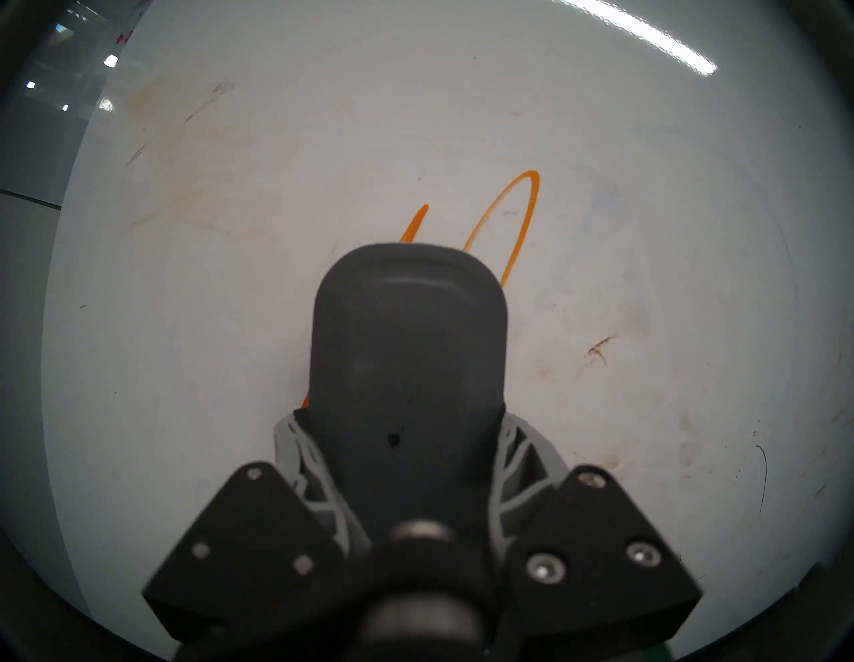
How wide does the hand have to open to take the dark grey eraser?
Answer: roughly 6.0 cm
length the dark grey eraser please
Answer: 8.6 cm, roughly.
